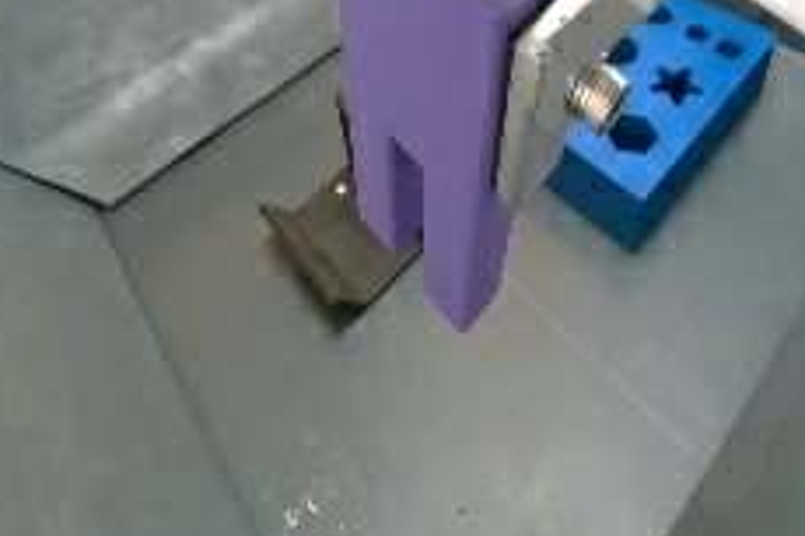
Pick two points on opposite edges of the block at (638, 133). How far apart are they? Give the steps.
True size ~ 23.3 cm
Edges: (580, 208), (731, 15)
Apparent size = sqrt((731 - 580)**2 + (208 - 15)**2) = 245 px
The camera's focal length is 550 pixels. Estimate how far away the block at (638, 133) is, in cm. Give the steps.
Distance = focal length * true size / apparent size = 550 * 23.3 / 245 = 52.3 cm
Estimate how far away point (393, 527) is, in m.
0.369
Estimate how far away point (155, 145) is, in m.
0.602
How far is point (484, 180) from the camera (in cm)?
13.4
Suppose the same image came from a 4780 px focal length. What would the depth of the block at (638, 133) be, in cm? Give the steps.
Distance = focal length * true size / apparent size = 4780 * 23.3 / 245 = 454.6 cm
